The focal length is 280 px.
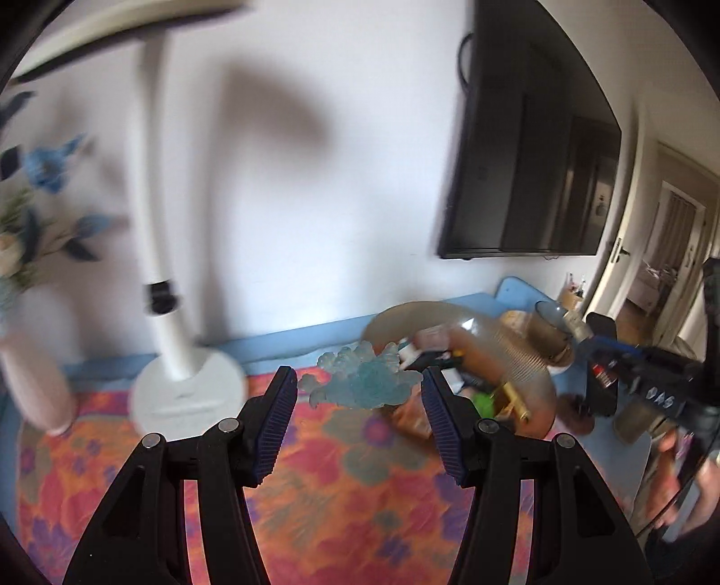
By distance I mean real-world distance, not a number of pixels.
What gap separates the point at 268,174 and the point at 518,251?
1.502 feet

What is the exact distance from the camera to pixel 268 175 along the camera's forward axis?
1.005 ft

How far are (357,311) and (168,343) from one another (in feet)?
1.05

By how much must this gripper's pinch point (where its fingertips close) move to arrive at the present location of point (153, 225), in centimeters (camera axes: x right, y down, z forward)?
(-19.0, -10.5, 7.0)

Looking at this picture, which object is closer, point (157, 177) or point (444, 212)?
point (157, 177)

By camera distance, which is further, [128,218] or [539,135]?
[539,135]

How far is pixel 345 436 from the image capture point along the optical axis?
28.5 centimetres

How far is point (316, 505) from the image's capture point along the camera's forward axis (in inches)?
8.25

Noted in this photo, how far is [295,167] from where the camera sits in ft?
1.04

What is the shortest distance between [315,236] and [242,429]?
339 mm

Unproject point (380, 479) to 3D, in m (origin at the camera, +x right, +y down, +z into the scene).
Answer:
(0.024, 0.184, 0.243)

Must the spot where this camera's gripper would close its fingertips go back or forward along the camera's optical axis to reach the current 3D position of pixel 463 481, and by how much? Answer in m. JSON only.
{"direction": "back", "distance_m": 0.069}

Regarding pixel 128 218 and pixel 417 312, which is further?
pixel 417 312

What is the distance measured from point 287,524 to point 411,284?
446 mm

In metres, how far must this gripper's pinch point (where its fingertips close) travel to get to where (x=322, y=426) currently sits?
0.20

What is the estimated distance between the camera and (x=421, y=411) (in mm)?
276

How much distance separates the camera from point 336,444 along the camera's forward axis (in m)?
0.28

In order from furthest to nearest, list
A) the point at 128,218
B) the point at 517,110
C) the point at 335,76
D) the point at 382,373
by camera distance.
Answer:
the point at 517,110
the point at 335,76
the point at 128,218
the point at 382,373

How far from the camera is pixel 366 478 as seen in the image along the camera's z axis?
0.24 meters

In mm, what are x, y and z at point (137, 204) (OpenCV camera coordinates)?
(-198, -87, 181)

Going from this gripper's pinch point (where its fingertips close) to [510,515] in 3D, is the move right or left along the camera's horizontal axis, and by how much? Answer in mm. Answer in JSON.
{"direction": "right", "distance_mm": 34}

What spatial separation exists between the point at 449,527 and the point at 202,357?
358 mm

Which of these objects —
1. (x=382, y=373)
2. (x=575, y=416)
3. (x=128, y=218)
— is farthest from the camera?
(x=575, y=416)

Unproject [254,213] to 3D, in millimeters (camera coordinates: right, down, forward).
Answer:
(-131, -111, 324)

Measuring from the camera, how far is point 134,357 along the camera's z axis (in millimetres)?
320

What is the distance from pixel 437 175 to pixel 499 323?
0.26 m

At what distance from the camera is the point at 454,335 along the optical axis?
1.359 ft
